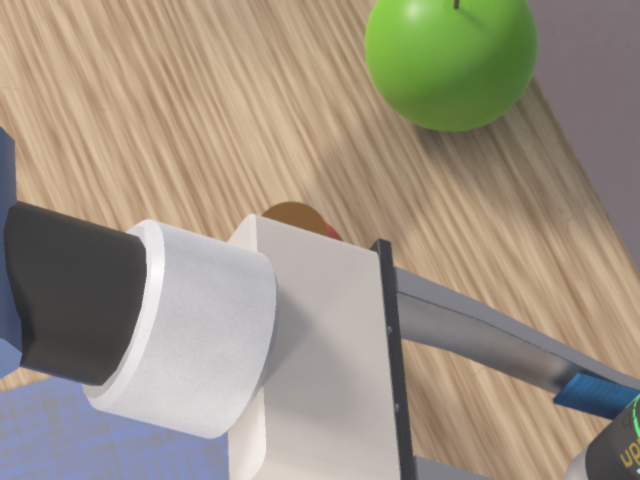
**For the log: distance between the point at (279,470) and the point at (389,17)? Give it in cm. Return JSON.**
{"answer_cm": 32}

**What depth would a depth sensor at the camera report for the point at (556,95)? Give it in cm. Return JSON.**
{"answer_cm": 170}

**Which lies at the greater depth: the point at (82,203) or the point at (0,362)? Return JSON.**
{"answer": "point at (82,203)"}

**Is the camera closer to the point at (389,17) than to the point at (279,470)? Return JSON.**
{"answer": false}

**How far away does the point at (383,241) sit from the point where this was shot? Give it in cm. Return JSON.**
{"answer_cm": 74}

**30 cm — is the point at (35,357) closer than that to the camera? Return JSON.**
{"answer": false}

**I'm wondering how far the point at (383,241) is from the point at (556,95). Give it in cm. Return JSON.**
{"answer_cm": 99}

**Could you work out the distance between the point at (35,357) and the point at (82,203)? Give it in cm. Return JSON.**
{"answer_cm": 31}

